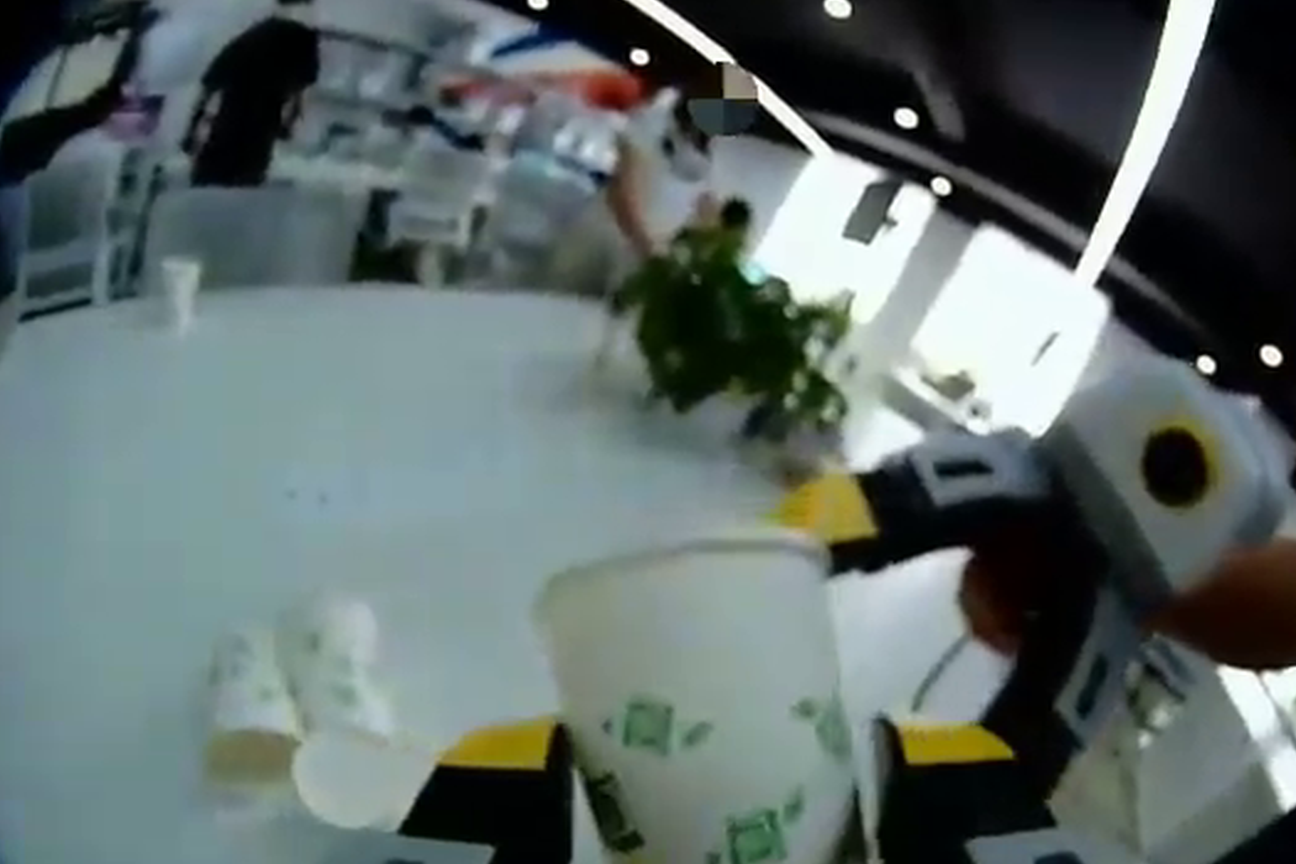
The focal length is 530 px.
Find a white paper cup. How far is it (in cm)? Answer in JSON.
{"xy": [692, 650], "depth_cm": 9.0}
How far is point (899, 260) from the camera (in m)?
4.92
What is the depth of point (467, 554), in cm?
41.5
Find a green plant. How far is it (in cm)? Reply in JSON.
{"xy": [714, 329], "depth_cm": 66.7}
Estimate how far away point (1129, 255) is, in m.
2.92
